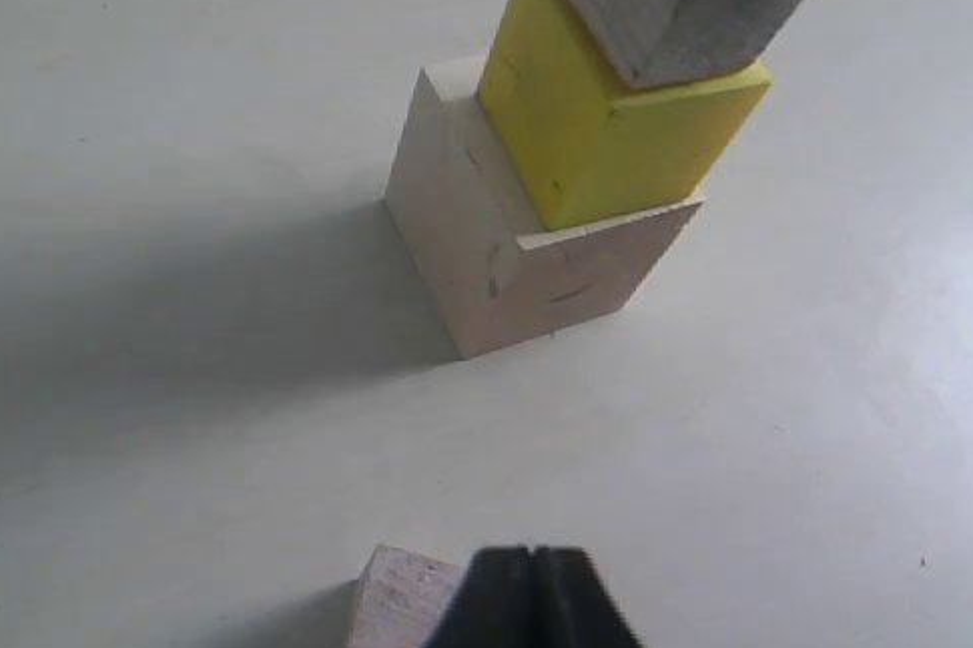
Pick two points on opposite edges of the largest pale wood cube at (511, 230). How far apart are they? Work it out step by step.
Actual size ≈ 10.9 cm
Edges: (397, 159), (625, 301)
Size in pixels = √((625 − 397)² + (301 − 159)²) = 269 px
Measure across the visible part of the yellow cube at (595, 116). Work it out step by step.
Actual size ≈ 8.2 cm
Edges: (488, 62), (707, 172)
Size in pixels = √((707 − 488)² + (172 − 62)²) = 245 px
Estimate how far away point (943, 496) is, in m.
0.43
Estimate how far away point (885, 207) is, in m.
0.51
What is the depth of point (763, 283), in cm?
45.7
